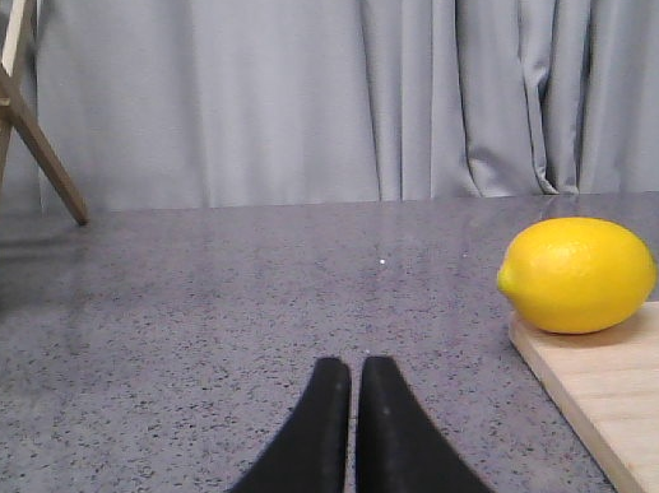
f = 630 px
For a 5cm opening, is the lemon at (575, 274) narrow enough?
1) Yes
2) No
2
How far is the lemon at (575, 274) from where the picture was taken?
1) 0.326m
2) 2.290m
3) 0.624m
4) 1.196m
1
